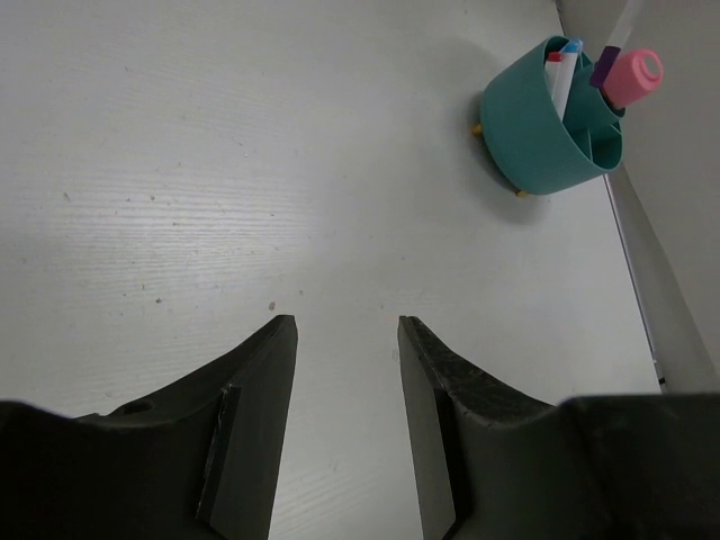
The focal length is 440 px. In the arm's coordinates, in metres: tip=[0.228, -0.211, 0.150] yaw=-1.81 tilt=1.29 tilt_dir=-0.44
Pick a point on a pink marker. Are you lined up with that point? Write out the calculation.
Pink marker: pixel (631, 79)
Spot straight below the gripper: (212, 369)
Offset right in the picture ≈ 0.293 m
Offset up in the picture ≈ 0.258 m
Picture right, in the arm's axes = (cos(yaw), sin(yaw)) = (cos(-1.81), sin(-1.81)) = (-0.237, -0.972)
Picture up, in the arm's axes = (-sin(yaw), cos(yaw)) = (0.972, -0.237)
Move = offset right · picture right + offset up · picture up = 0.293 · (-0.237, -0.972) + 0.258 · (0.972, -0.237) = (0.181, -0.346) m
Goal = tip + move = (0.228, -0.211) + (0.181, -0.346) = (0.409, -0.557) m
Length of the move = √(0.181² + (-0.346)²) = 0.390 m
Lined up (within 0.02 m)? 0.390 ≥ 0.02, so no
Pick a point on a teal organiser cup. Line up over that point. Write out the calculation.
Teal organiser cup: pixel (543, 156)
Spot straight below the gripper: (212, 369)
Offset right in the picture ≈ 0.276 m
Offset up in the picture ≈ 0.216 m
Picture right, in the arm's axes = (cos(yaw), sin(yaw)) = (cos(-1.81), sin(-1.81)) = (-0.237, -0.972)
Picture up, in the arm's axes = (-sin(yaw), cos(yaw)) = (0.972, -0.237)
Move = offset right · picture right + offset up · picture up = 0.276 · (-0.237, -0.972) + 0.216 · (0.972, -0.237) = (0.145, -0.319) m
Goal = tip + move = (0.228, -0.211) + (0.145, -0.319) = (0.373, -0.530) m
Length of the move = √(0.145² + (-0.319)²) = 0.350 m
Lined up before the move (within 0.02 m)? 0.350 ≥ 0.02, so no
